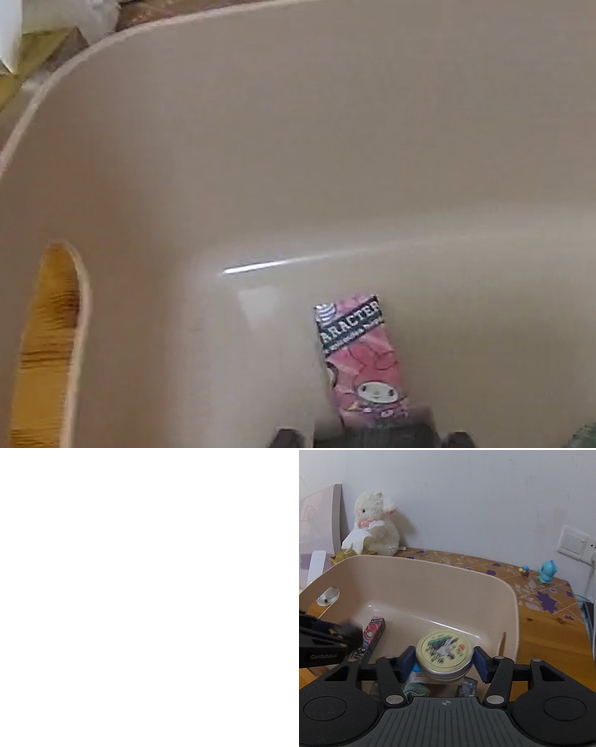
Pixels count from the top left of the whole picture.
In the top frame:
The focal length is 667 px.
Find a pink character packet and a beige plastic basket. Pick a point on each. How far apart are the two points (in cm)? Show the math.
Pink character packet: at (363, 360), depth ≈ 22.9 cm
Beige plastic basket: at (462, 60), depth ≈ 22.4 cm
Offset in the image plane ≈ 11.1 cm
Depth offset = 22.9 - 22.4 = 0.5 cm
Straight-line distance = √(offset in the image plane² + depth offset²) = √(11.1² + 0.5²) = 11.1 cm
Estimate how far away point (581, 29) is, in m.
0.217
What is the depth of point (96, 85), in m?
0.197
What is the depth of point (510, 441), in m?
0.236
